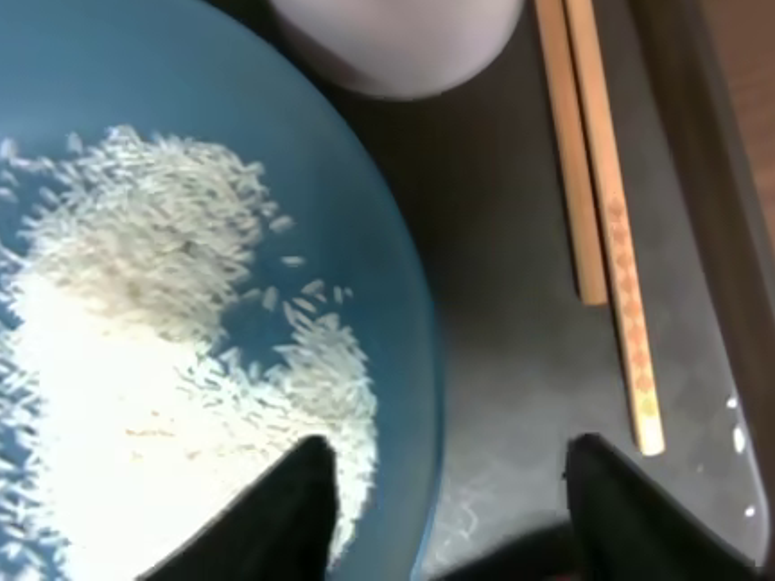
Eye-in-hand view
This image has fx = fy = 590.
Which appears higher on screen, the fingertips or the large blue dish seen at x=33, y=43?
the large blue dish seen at x=33, y=43
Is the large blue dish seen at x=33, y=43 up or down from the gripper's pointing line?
up
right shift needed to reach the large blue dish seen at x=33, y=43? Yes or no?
no
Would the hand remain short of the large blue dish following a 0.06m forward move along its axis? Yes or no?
yes
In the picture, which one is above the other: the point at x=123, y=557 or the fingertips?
the fingertips
